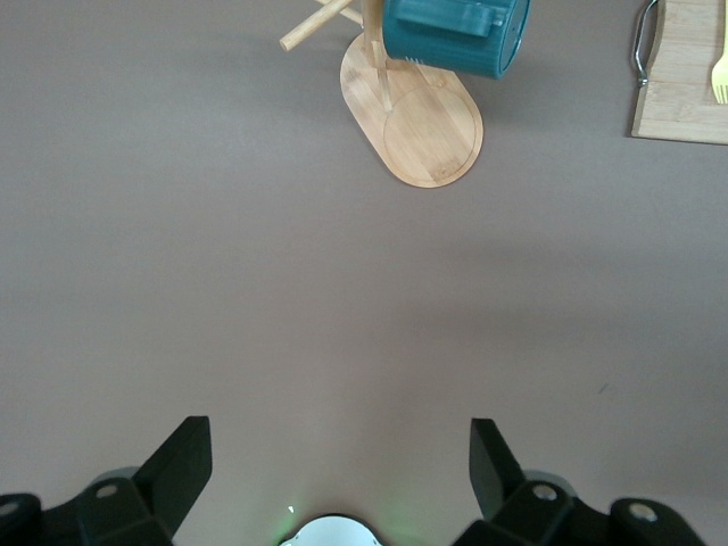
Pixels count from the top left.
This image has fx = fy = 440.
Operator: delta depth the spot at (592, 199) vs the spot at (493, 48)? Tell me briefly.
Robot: 26.6 cm, approximately.
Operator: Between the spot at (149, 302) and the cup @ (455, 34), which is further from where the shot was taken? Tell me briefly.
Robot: Looks like the spot at (149, 302).
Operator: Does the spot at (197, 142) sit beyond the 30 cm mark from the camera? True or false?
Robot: true
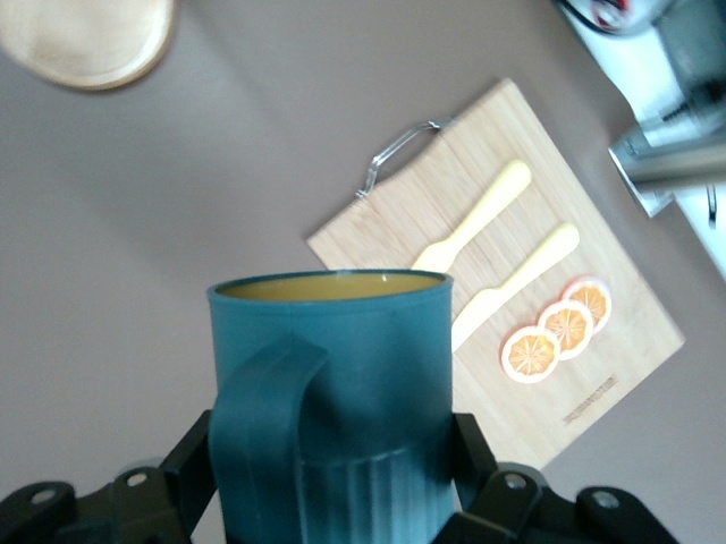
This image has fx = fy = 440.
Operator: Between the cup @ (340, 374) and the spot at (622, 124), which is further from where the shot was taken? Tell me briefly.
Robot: Looks like the spot at (622, 124).
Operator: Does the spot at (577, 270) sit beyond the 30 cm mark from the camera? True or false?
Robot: true
